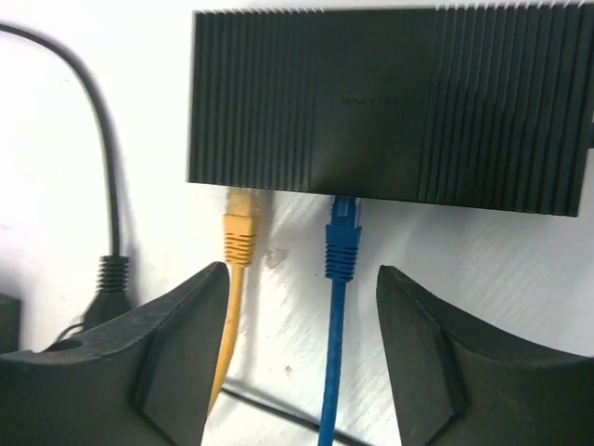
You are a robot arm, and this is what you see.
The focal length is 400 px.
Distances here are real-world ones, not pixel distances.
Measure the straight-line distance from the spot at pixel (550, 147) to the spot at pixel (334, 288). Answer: 9cm
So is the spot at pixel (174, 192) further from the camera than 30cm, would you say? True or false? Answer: False
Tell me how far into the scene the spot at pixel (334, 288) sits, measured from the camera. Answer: 16cm
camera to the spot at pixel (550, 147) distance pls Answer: 12cm
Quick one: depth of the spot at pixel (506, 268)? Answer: 16cm
